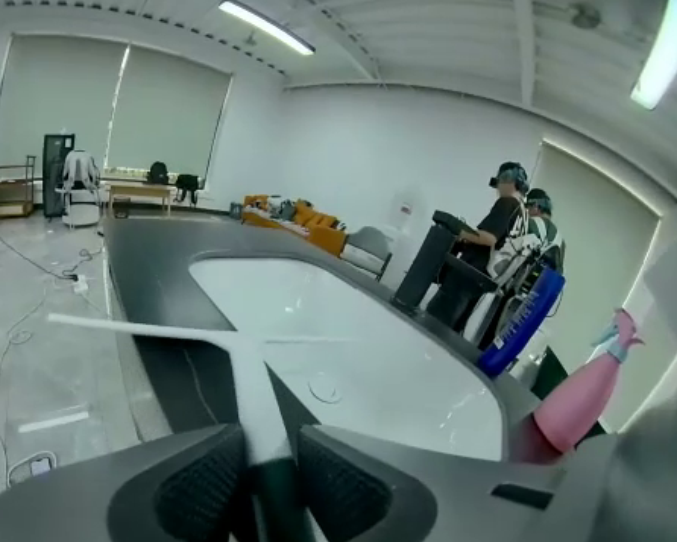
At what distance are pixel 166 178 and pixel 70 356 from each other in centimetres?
365.7

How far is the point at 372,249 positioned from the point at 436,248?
7.405ft

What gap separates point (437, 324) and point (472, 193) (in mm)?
2824

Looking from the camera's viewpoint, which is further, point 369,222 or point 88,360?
point 369,222

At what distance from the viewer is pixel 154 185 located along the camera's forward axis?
273.6 centimetres

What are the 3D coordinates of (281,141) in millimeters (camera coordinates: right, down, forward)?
(-998, -2584, 4269)

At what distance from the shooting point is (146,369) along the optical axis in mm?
103

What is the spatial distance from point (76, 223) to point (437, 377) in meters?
3.343

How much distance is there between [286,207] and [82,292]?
123.99 inches

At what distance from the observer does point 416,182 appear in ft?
9.926

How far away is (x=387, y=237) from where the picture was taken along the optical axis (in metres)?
3.011

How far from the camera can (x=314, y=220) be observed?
364.9 centimetres

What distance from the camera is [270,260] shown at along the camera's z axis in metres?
0.432

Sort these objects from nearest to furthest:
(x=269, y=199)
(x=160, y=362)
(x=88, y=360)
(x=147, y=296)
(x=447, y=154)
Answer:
(x=160, y=362) → (x=147, y=296) → (x=88, y=360) → (x=447, y=154) → (x=269, y=199)

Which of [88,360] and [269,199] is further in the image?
[269,199]

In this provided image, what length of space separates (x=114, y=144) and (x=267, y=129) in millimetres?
2859

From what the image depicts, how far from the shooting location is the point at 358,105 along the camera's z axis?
11.062ft

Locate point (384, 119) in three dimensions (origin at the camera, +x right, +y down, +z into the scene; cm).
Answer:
(73.8, -217.6, 318.2)

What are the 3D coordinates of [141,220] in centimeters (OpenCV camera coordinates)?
(-36.4, -11.4, 33.9)

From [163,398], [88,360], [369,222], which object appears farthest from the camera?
[369,222]

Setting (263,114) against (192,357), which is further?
(263,114)

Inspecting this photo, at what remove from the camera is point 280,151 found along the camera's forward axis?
4302 mm

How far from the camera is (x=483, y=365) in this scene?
35.6cm
